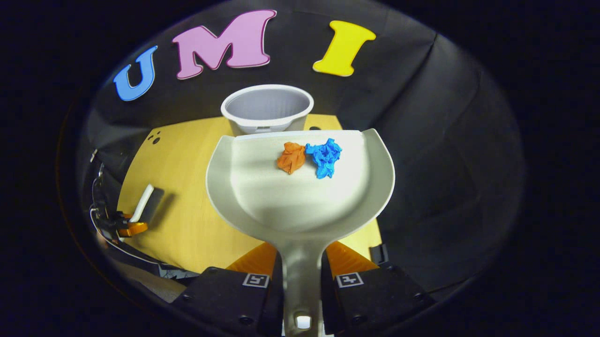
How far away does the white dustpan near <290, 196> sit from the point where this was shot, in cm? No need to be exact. Estimated at 17 centimetres.
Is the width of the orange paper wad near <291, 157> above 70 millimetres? no
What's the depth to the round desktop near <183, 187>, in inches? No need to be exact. About 15 inches from the camera.
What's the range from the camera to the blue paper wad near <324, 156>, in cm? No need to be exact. Around 18 centimetres.
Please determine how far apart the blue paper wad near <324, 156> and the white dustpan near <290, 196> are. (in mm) I get 67 millimetres.
